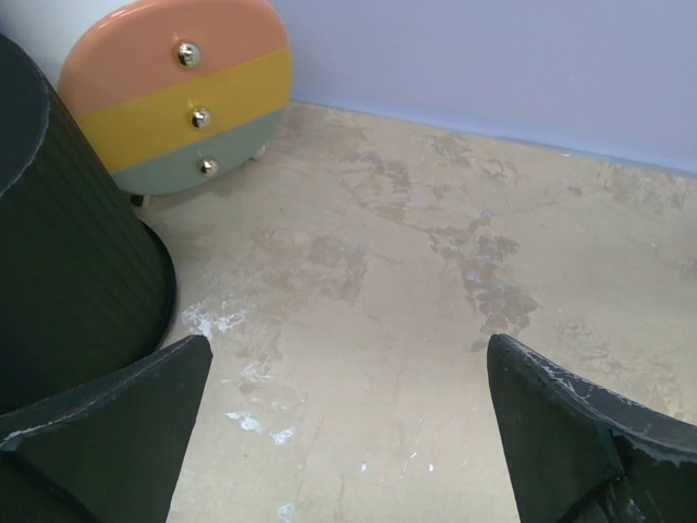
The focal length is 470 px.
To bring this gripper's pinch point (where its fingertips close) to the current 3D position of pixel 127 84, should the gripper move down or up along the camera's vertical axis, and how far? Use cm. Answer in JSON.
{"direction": "up", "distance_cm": 17.4}

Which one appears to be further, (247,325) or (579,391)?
(247,325)

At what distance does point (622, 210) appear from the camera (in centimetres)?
68.2

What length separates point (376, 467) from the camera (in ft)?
1.563

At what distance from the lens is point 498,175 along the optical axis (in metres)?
0.675

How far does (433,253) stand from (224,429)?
0.321 metres

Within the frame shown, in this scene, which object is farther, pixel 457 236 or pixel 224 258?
pixel 457 236

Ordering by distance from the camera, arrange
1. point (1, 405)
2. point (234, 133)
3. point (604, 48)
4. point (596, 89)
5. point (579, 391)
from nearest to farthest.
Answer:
point (579, 391), point (1, 405), point (234, 133), point (604, 48), point (596, 89)

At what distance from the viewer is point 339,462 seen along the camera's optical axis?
1.555ft

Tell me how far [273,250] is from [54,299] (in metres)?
0.267

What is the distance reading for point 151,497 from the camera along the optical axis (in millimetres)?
110

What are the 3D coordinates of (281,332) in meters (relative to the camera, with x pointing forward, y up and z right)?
(0.526, -0.079, -0.074)

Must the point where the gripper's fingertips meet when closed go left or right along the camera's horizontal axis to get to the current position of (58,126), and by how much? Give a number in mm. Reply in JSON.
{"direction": "left", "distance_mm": 176}

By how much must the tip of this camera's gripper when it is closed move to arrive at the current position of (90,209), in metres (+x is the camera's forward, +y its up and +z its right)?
(0.187, 0.061, -0.180)

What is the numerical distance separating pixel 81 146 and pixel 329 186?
1.112 ft

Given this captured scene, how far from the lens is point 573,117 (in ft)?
2.242

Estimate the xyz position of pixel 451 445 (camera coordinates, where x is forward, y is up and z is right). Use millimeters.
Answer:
(496, -197, 111)

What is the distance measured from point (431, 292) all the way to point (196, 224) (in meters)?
0.296

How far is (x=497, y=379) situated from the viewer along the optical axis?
0.440ft

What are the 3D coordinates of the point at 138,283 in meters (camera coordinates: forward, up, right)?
(0.435, -0.020, -0.190)

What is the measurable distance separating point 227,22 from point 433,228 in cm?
34.1

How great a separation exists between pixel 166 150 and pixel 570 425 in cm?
48.2

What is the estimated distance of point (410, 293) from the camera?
1.869 feet

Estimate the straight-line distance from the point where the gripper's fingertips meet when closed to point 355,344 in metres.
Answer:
0.390

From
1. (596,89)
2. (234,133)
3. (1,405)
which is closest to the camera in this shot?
(1,405)

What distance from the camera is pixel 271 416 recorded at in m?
0.485

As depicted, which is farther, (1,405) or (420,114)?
(420,114)
